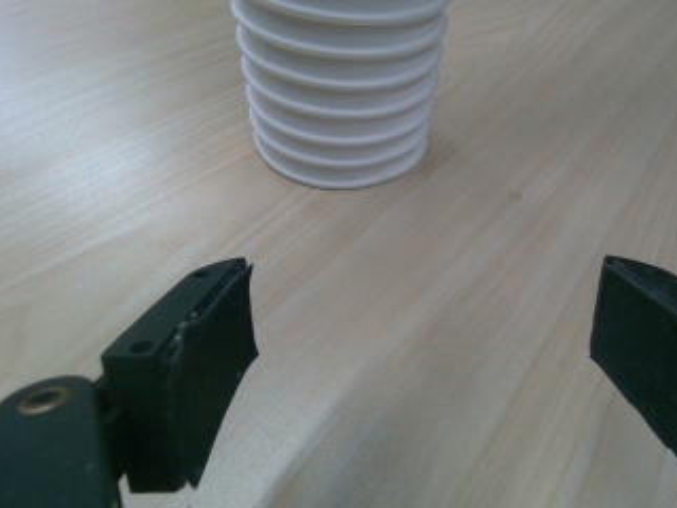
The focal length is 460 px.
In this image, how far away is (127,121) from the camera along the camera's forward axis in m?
0.241

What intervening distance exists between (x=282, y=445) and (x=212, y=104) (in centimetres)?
18.9

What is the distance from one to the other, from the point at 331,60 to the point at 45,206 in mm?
132

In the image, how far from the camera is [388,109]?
185 mm

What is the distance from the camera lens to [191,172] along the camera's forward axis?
21.6cm

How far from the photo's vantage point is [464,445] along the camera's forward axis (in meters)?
0.134

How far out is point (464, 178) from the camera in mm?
216

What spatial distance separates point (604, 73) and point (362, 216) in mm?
225

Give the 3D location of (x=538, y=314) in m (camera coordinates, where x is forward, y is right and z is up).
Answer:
(0.165, 0.074, -0.022)

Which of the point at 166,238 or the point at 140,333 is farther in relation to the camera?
the point at 166,238

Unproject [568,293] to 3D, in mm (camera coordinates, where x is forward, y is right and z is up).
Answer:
(172, 89, -15)

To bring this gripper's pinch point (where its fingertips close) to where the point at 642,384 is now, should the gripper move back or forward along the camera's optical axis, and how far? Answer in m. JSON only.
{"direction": "back", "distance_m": 0.036}

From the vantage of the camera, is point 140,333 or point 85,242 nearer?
point 140,333

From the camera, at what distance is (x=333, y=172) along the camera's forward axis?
0.202 meters

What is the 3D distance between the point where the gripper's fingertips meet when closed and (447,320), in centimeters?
5.7

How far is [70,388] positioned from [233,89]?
0.229 metres

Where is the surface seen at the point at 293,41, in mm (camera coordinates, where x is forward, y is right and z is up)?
(164, -16, 75)

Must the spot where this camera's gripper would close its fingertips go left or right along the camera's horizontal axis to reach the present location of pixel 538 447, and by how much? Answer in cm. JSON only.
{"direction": "right", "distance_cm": 4.1}

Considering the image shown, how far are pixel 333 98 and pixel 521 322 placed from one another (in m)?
0.110

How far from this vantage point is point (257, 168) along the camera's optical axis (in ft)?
0.717

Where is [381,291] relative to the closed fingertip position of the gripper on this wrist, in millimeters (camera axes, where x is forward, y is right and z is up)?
(60, -3, -6)

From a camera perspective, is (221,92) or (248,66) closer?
(248,66)

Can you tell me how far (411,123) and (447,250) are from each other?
0.059 meters

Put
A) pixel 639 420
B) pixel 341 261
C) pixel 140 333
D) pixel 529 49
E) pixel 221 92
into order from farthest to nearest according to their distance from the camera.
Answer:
pixel 529 49
pixel 221 92
pixel 341 261
pixel 639 420
pixel 140 333

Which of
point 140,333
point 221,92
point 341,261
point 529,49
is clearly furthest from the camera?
point 529,49

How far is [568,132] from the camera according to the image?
0.810 ft

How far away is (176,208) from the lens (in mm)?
199
